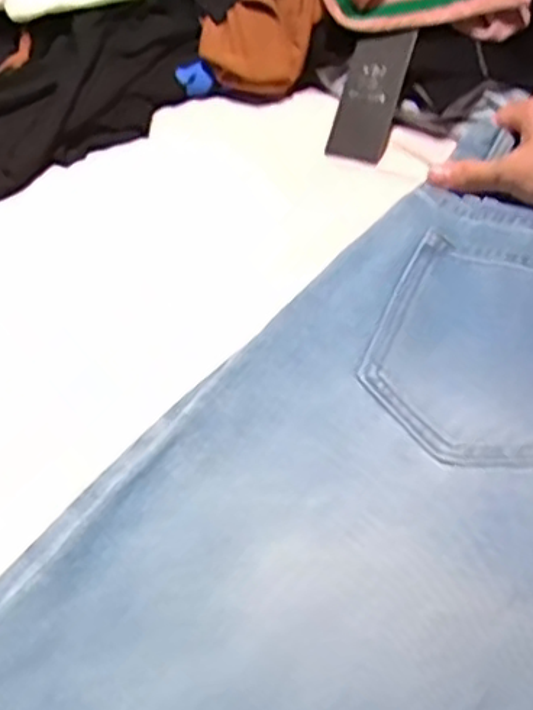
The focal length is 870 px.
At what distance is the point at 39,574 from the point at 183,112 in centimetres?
43.5

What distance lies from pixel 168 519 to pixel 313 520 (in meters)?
0.069

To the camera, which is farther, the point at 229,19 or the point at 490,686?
the point at 229,19

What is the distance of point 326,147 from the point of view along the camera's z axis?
66.9 centimetres

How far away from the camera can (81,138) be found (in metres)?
0.671

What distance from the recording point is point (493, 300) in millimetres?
492

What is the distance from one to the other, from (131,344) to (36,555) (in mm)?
166

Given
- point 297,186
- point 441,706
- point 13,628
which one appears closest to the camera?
point 441,706

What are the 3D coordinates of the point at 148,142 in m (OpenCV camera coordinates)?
(-0.094, -0.170, 0.686)

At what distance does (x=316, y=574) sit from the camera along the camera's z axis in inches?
15.44

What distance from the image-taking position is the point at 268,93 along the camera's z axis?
70.5cm

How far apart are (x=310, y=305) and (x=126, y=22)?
380 millimetres

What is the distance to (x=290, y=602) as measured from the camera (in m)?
0.382

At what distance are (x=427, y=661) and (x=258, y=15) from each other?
1.727 ft

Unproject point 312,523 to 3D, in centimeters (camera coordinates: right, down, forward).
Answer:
(2.2, 8.0, 41.6)

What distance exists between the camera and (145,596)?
1.288ft

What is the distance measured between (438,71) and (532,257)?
0.214m

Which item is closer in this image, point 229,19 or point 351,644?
point 351,644

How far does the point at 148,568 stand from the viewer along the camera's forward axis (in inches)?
15.86

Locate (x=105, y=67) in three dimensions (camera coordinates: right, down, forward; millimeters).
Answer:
(-134, -238, 707)

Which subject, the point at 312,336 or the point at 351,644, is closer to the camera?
the point at 351,644

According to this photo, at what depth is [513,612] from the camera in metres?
0.359

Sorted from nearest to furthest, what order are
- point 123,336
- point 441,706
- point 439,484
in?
point 441,706 < point 439,484 < point 123,336
